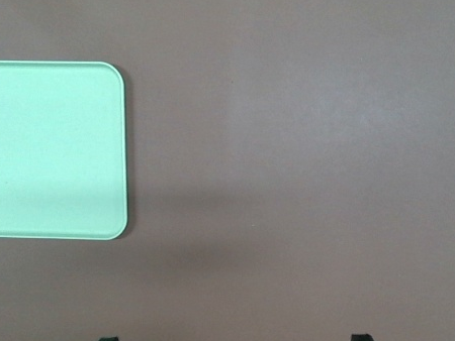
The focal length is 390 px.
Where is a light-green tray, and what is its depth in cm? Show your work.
Pixel: (31, 131)
Endpoints: (31, 62), (31, 237)
Span in the image = 237 - 62 = 175 px
True span ≈ 26.8 cm
Distance = focal length * true span / span in the image = 390 * 26.8 / 175 = 59.7 cm
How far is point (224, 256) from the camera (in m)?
0.609
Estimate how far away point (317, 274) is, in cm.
60.9
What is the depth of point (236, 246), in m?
0.607
